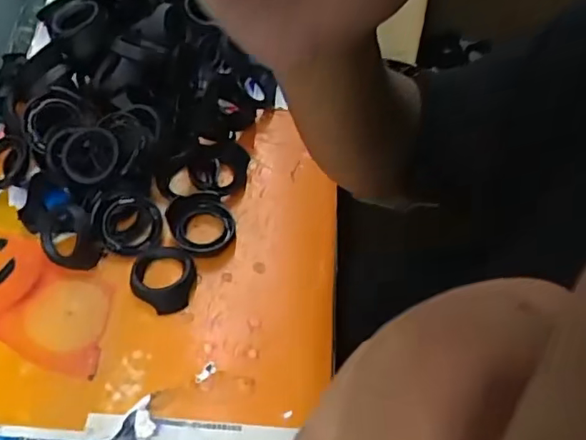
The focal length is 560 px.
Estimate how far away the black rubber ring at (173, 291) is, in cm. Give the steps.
Edge pixels: (162, 246), (162, 315)
True size ≈ 6.4 cm
Apparent size = 315 - 246 = 69 px
Depth = focal length * true size / apparent size = 560 * 6.4 / 69 = 51.9 cm
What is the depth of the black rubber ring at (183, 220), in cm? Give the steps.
Edge pixels: (167, 222), (235, 222)
True size ≈ 6.7 cm
Apparent size = 235 - 167 = 68 px
Depth = focal length * true size / apparent size = 560 * 6.7 / 68 = 55.2 cm
